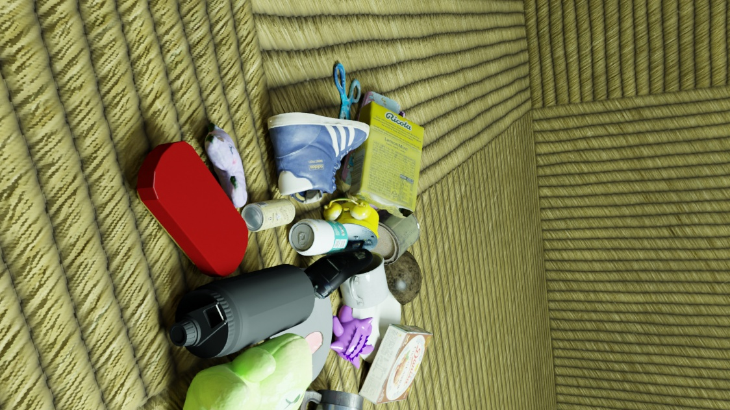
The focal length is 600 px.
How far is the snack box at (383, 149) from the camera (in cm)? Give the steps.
Edge pixels: (381, 105), (381, 208)
Actual size across the line of sight ≈ 17.8 cm
Apparent size = 208 - 105 = 103 px
Depth = focal length × actual size / apparent size = 600 × 17.8 / 103 = 103.7 cm
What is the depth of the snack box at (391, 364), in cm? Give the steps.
Edge pixels: (412, 326), (379, 403)
Actual size across the line of sight ≈ 15.9 cm
Apparent size = √((412 - 379)² + (403 - 326)²) = 84 px
Depth = focal length × actual size / apparent size = 600 × 15.9 / 84 = 113.6 cm
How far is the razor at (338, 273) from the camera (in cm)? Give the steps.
Edge pixels: (314, 292), (370, 251)
Actual size across the line of sight ≈ 10.7 cm
Apparent size = √((370 - 314)² + (292 - 251)²) = 69 px
Depth = focal length × actual size / apparent size = 600 × 10.7 / 69 = 93.0 cm
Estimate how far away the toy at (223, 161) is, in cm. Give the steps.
Edge pixels: (209, 124), (245, 204)
Actual size across the line of sight ≈ 10.7 cm
Apparent size = √((245 - 209)² + (204 - 124)²) = 88 px
Depth = focal length × actual size / apparent size = 600 × 10.7 / 88 = 73.0 cm
